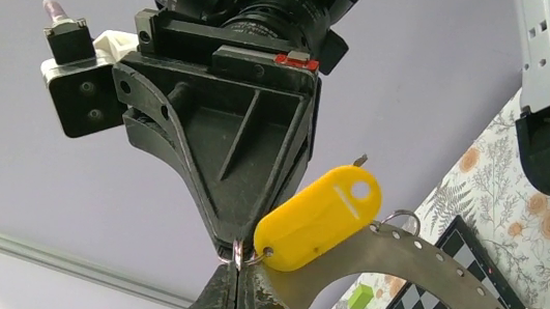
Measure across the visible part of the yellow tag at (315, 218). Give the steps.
Physical span: about 4.1 cm
Endpoints: (269, 248), (375, 181)
Span in pixels = sqrt((375 - 269)^2 + (248 - 181)^2) = 125 px
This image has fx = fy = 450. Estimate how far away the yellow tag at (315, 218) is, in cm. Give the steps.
Distance = focal length * physical span / span in pixels = 450 * 4.1 / 125 = 14.8 cm
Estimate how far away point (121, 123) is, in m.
0.270
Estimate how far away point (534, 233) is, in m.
0.514
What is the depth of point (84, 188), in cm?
86.3
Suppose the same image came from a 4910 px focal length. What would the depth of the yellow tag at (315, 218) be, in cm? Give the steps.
Distance = focal length * physical span / span in pixels = 4910 * 4.1 / 125 = 161.0 cm
